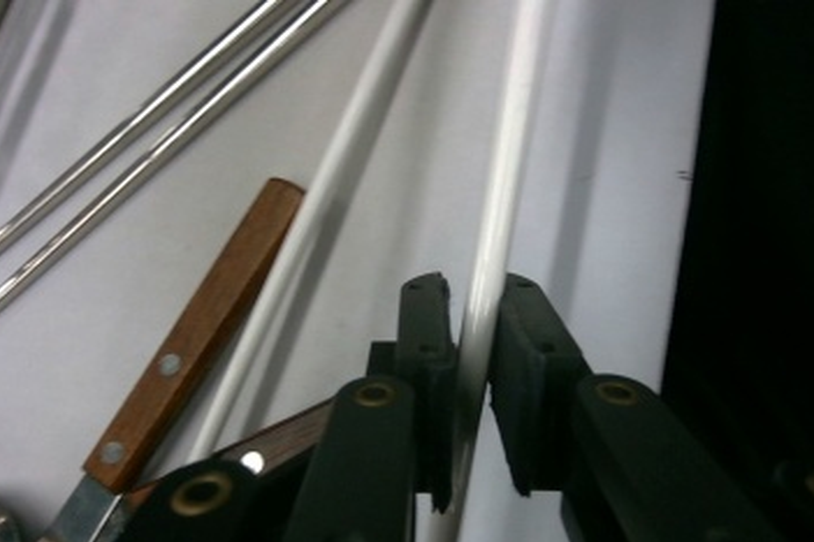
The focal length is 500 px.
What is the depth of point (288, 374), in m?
0.144
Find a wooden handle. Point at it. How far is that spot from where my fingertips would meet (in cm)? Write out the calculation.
Where the fingertips would meet: pixel (469, 307), depth ≈ 11.2 cm
Wooden handle: pixel (216, 306), depth ≈ 14.1 cm
Forward = object depth - fingertip depth = 14.1 - 11.2 = 2.9 cm
Right of the fingertips ≈ -6.8 cm
Down from the fingertips ≈ 0.2 cm
Distance = √(forward² + right² + down²) = √(2.9² + (-6.8)² + 0.2²) = 7.4 cm
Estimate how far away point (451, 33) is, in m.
0.162
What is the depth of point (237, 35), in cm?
17.2
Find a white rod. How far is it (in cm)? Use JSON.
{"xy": [379, 82], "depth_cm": 16.2}
